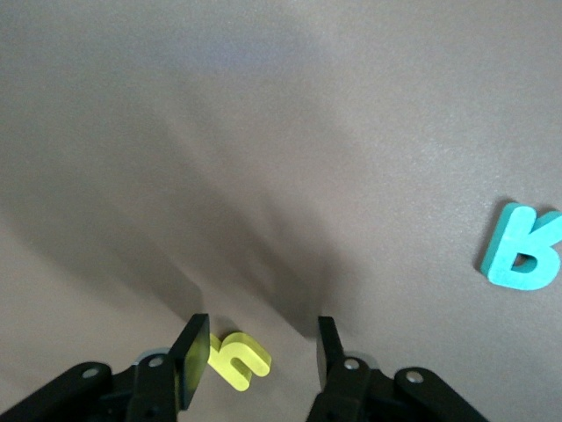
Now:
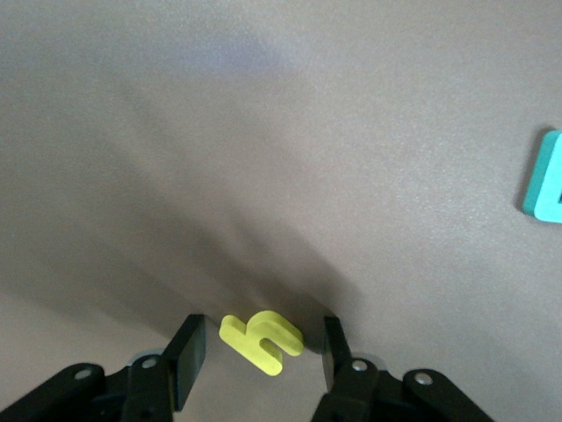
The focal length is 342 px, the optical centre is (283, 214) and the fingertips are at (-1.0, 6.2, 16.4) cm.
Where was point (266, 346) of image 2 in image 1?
[237, 364]
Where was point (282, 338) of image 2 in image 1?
[250, 359]
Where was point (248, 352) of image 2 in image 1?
[220, 367]
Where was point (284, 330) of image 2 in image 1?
[253, 352]
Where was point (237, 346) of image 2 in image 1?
[211, 362]
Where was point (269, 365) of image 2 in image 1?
[237, 381]
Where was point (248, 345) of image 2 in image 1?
[220, 362]
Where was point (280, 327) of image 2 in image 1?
[249, 349]
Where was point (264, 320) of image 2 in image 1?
[236, 342]
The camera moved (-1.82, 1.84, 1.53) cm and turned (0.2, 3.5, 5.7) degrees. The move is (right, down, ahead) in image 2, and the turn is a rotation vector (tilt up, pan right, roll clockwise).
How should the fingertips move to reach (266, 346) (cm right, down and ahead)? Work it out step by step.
In image 1: (237, 364)
Lens distortion: small
Without the rotation = (237, 364) rotated by (-0.2, -3.5, -5.7) degrees = (231, 372)
Parallax in x = 231 - 266 = -35 px
Pixels from centre = 231 - 283 = -52 px
Depth = (focal length · move right - pixels from centre · move ahead) / parallax = (342 · (-1.82) - (-52) · 1.53) / (-35) = (-622.44 - (-79.56)) / (-35) = -542.88 / (-35) = 15.5 cm
Right of the camera = (x - centre x) · depth / focal length = (266 - 283) · 15.5 / 342 = -0.8 cm
Down from the camera = (y - centre y) · depth / focal length = (346 - 214) · 15.5 / 342 = 6.0 cm
Offset = (right, down, depth) - fingertips = (-0.8, 6.0, 15.5) - (-1.0, 6.2, 16.4) = (0.2, -0.2, -0.9) cm
Between the fingers? yes
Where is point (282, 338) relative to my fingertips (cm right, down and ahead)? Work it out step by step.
In image 1: (250, 359)
Lens distortion: small
Without the rotation = (250, 359) rotated by (-0.2, -3.5, -5.7) degrees = (244, 365)
Parallax in x = 244 - 282 = -38 px
Pixels from centre = 244 - 283 = -39 px
Depth = (focal length · move right - pixels from centre · move ahead) / parallax = (342 · (-1.82) - (-39) · 1.53) / (-38) = (-622.44 - (-59.67)) / (-38) = -562.77 / (-38) = 14.8 cm
Right of the camera = (x - centre x) · depth / focal length = (282 - 283) · 14.8 / 342 = 0.0 cm
Down from the camera = (y - centre y) · depth / focal length = (338 - 214) · 14.8 / 342 = 5.4 cm
Offset = (right, down, depth) - fingertips = (0.0, 5.4, 14.8) - (-1.0, 6.2, 16.4) = (1.0, -0.8, -1.6) cm
Between the fingers? yes
